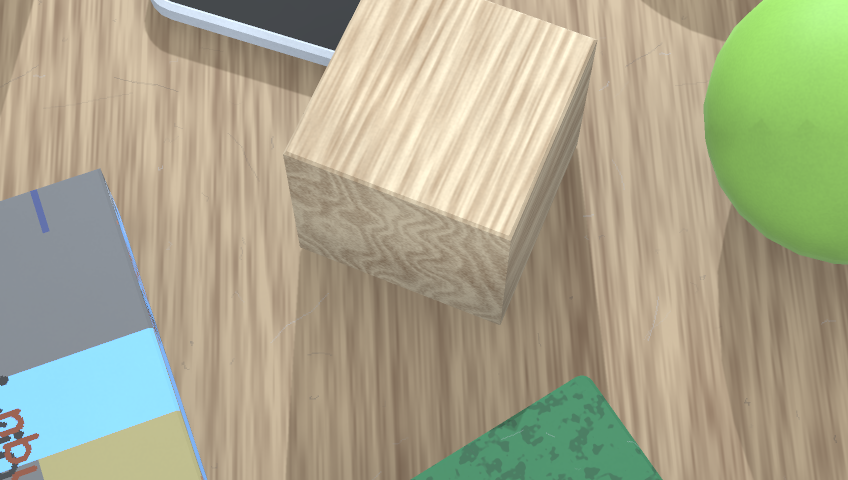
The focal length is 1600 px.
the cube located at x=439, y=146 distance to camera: 37.5 cm
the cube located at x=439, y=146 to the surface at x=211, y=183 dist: 8.6 cm
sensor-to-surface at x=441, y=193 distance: 37.0 cm
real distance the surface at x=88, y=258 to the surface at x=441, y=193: 9.1 cm
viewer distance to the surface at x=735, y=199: 39.9 cm
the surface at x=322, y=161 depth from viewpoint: 37.3 cm
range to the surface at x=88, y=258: 39.3 cm
